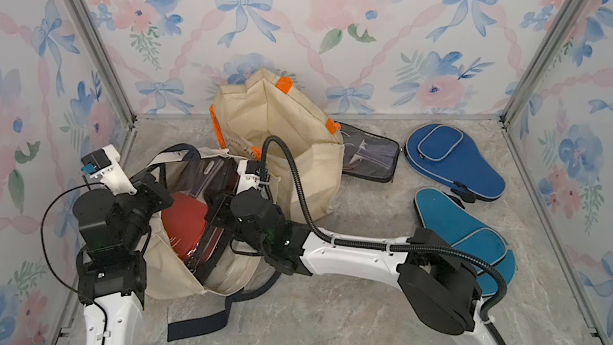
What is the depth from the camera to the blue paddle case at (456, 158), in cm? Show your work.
Opposite edges: (408, 133), (505, 183)
True span ≈ 28.6 cm
Apparent span = sqrt((505 - 408)^2 + (183 - 133)^2) = 109 px
Focal length ≈ 400 px
Depth = focal length * true span / apparent span = 400 * 28.6 / 109 = 105.0 cm
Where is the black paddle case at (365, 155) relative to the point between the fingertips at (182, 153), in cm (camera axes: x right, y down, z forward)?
40.7, 0.0, 36.1
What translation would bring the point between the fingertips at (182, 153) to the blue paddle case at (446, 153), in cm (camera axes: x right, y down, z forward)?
62.3, -0.5, 33.9
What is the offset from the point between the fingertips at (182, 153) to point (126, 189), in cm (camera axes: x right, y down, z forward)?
-6.7, 5.9, -9.3
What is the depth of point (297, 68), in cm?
113.4
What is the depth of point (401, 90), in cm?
119.1
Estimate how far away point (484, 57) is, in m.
1.10
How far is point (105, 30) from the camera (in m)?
1.03
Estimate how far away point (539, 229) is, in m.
1.00
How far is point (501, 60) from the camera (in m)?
1.12
